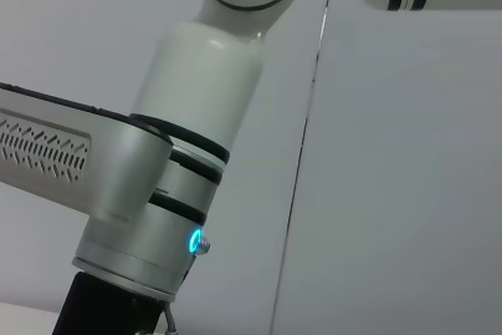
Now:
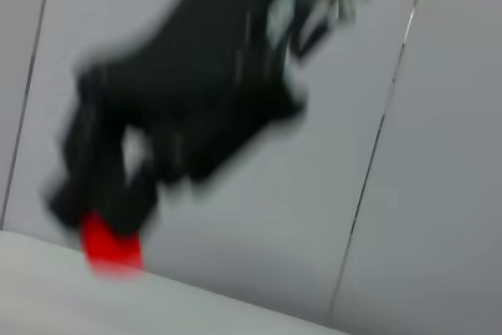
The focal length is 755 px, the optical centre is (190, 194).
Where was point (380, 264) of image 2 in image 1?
[314, 286]
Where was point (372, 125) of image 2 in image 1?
[293, 146]
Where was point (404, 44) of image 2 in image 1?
[317, 62]
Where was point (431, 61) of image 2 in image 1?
[346, 78]
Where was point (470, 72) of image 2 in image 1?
[384, 87]
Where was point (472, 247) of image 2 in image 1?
[402, 260]
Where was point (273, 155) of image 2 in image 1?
hidden
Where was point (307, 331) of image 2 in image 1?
out of view
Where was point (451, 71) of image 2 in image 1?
[366, 87]
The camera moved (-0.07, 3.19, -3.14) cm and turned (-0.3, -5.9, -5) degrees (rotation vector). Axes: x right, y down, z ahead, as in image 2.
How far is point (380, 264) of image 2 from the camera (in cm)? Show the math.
In image 1: (314, 286)
Lens distortion: small
Corrected for the turn = (314, 286) rotated by (0.3, 5.9, 5) degrees = (387, 298)
Parallax in y = 298 - 264 = 34 px
Pixels from centre = 298 - 194 = 104 px
Depth = (focal length · move down - pixels from centre · move ahead) / parallax = (755 · 3.19 - 104 · (-3.14)) / 34 = (2408.45 - (-326.56)) / 34 = 2735.01 / 34 = 80.4 cm
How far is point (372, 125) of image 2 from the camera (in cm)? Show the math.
In image 1: (293, 146)
Lens distortion: small
Corrected for the turn = (293, 146) rotated by (0.3, 5.9, 5) degrees = (378, 154)
Parallax in y = 154 - 125 = 29 px
Pixels from centre = 154 - 194 = -40 px
Depth = (focal length · move down - pixels from centre · move ahead) / parallax = (755 · 3.19 - (-40) · (-3.14)) / 29 = (2408.45 - 125.6) / 29 = 2282.85 / 29 = 78.7 cm
